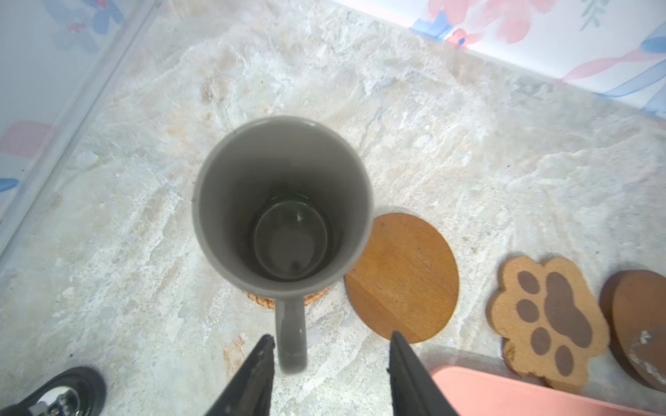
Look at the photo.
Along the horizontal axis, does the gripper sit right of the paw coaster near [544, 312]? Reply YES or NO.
NO.

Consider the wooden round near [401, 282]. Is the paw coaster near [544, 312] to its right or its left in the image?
Right.

